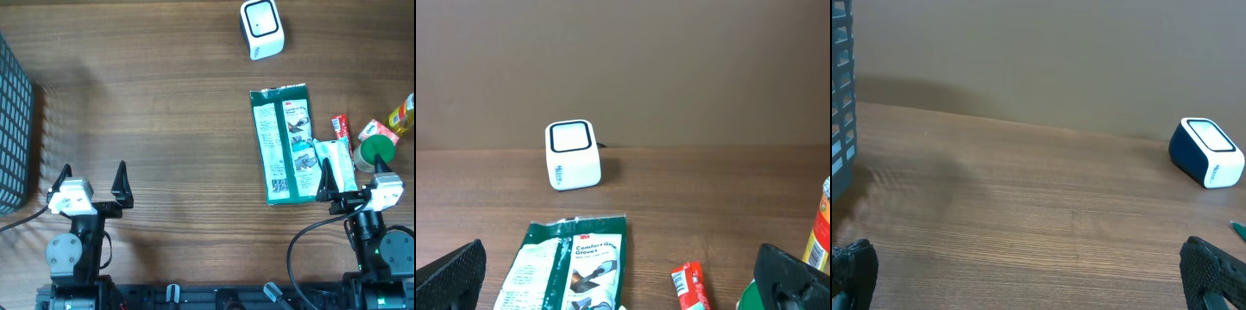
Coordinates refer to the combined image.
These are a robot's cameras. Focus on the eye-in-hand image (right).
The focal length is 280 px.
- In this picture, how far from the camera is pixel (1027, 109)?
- Approx. 24.1 inches
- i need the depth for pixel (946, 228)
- Approx. 12.6 inches
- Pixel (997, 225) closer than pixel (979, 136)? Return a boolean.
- True
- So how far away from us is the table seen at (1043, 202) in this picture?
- Approx. 15.3 inches
